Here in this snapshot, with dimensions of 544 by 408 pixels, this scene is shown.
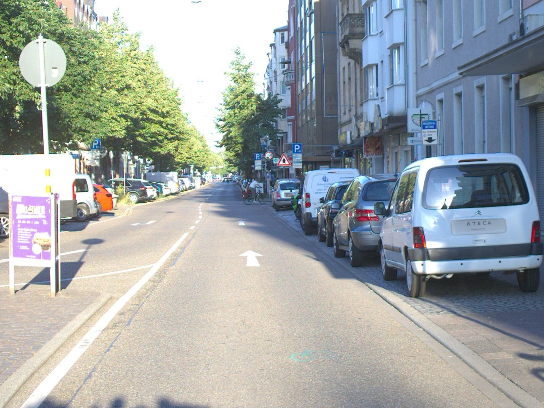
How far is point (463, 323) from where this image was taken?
41.4 ft

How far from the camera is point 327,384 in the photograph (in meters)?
8.98

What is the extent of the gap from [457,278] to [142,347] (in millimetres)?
5176

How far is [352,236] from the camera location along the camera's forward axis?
21605 mm

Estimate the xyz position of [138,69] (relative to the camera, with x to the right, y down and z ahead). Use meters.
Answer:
(-8.86, -8.89, 77.21)

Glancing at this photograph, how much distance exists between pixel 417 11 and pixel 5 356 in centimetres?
3388

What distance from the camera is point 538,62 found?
2281 centimetres

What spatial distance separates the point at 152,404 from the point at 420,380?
2253mm

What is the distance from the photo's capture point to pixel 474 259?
47.3 feet

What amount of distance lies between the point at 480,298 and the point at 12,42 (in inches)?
1020

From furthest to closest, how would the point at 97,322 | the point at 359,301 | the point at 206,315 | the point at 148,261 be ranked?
the point at 148,261 > the point at 359,301 > the point at 206,315 > the point at 97,322

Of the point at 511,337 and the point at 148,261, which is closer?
the point at 511,337

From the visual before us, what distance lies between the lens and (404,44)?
1692 inches

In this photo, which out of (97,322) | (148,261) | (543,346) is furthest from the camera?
(148,261)

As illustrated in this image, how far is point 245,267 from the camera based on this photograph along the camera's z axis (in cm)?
2091

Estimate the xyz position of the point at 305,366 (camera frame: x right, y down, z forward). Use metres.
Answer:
(0.28, 1.36, 9.83)

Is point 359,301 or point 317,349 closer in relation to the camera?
point 317,349

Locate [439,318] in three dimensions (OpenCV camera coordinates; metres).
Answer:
(1.88, 1.28, 13.09)

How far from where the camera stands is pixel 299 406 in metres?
8.04

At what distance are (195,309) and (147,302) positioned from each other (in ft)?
3.21

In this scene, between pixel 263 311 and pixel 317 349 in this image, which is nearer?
pixel 317 349

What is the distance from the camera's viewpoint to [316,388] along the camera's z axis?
8.70 metres

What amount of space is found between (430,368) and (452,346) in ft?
4.46
